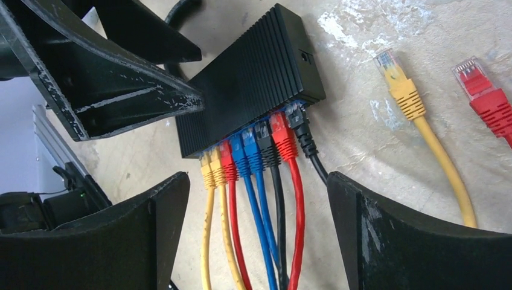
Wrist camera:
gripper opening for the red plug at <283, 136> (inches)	0.6
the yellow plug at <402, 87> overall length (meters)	0.044
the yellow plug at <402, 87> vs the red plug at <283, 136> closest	yellow plug
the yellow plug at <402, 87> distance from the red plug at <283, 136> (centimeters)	7.7
